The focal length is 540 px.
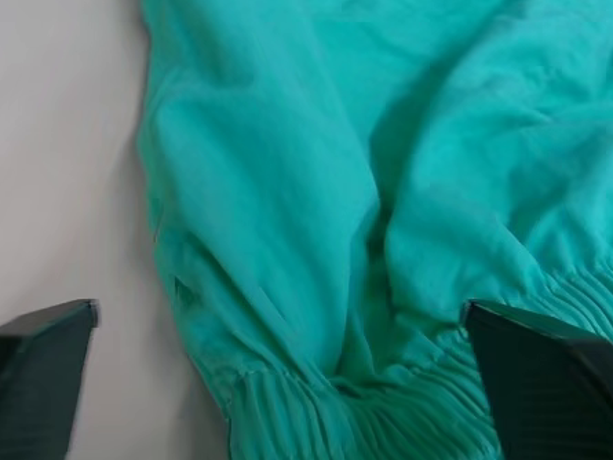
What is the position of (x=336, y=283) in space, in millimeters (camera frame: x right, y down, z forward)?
(6, 12, 121)

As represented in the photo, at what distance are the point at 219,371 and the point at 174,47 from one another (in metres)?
0.090

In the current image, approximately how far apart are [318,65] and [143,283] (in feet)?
0.246

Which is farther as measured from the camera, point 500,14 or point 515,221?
point 500,14

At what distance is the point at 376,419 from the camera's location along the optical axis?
0.346 feet

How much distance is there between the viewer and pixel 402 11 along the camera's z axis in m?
0.188

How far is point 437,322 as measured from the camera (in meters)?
0.124

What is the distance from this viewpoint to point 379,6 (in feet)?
0.611

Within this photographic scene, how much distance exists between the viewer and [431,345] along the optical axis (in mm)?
120

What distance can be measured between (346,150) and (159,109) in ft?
0.158

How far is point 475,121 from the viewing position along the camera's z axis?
0.159 metres

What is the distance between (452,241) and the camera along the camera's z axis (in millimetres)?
133

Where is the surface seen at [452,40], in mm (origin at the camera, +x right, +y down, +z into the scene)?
(47, -62, 186)

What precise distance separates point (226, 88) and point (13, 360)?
91mm

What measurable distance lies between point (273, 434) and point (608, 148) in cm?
12.0

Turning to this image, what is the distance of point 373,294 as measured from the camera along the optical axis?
0.131 m

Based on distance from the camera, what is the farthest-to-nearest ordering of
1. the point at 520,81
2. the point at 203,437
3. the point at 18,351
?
the point at 520,81 > the point at 203,437 > the point at 18,351

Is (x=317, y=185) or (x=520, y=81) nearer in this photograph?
(x=317, y=185)

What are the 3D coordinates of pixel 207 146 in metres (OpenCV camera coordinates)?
(-0.024, -0.020, 0.132)

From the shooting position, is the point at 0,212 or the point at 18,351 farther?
the point at 0,212

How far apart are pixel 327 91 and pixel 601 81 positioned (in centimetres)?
10.1

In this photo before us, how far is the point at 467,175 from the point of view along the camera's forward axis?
14.7 centimetres

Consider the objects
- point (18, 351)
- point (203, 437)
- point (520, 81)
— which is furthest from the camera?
point (520, 81)
